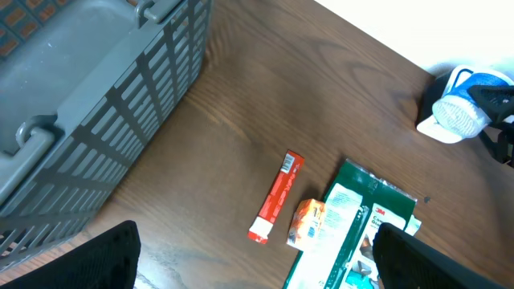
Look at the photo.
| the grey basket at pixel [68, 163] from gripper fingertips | 189 millimetres |
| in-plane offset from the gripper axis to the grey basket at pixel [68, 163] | left by 152 millimetres, then down by 32 millimetres |
